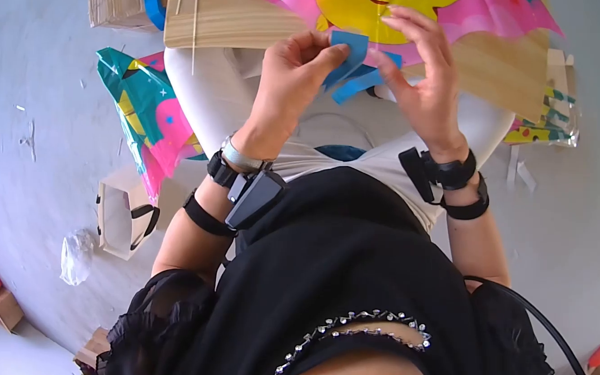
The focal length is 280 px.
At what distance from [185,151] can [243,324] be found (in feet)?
2.160

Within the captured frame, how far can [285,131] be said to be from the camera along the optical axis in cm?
28.5

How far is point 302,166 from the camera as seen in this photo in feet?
1.543

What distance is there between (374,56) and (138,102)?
707 mm

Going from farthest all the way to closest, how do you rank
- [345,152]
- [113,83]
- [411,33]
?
[113,83], [345,152], [411,33]

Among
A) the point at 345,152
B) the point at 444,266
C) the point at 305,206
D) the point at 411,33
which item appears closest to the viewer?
the point at 411,33

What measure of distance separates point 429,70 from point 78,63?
152.3 cm

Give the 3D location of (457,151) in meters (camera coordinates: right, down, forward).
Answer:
(0.181, -0.045, 0.279)

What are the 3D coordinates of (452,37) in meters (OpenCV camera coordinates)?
(0.276, -0.272, 0.387)

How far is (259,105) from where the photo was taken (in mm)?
261

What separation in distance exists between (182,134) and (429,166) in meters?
0.639

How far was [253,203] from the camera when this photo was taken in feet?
0.893

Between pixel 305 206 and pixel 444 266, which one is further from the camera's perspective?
pixel 305 206

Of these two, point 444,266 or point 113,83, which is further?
point 113,83

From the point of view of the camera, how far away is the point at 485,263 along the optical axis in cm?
30.9

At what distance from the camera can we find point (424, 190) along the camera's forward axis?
332 millimetres

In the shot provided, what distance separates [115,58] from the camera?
634 mm

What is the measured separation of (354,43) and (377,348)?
0.285 meters

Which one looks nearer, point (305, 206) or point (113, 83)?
point (305, 206)

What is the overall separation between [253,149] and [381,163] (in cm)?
32.9

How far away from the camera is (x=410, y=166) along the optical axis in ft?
1.098

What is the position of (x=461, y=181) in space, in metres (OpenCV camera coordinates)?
(0.191, -0.011, 0.287)

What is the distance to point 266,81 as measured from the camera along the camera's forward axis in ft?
0.837
